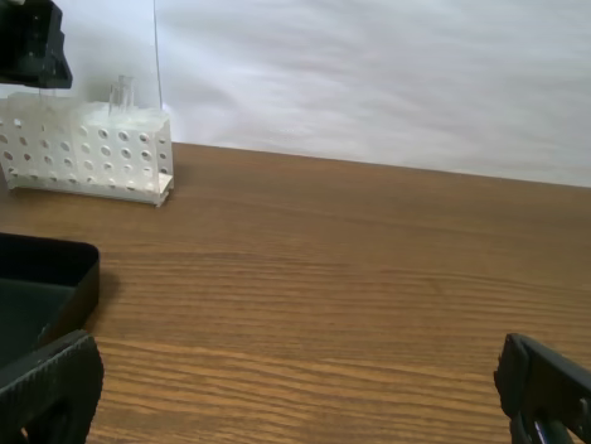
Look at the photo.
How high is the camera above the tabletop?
approximately 252 mm

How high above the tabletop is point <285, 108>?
approximately 71 mm

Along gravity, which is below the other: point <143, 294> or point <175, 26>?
point <143, 294>

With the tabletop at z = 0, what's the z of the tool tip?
approximately 173 mm

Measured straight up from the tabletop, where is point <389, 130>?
approximately 55 mm

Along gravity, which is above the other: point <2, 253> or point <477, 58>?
point <477, 58>

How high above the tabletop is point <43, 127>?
approximately 77 mm

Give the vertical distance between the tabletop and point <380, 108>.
approximately 86 mm

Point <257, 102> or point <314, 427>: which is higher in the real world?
point <257, 102>

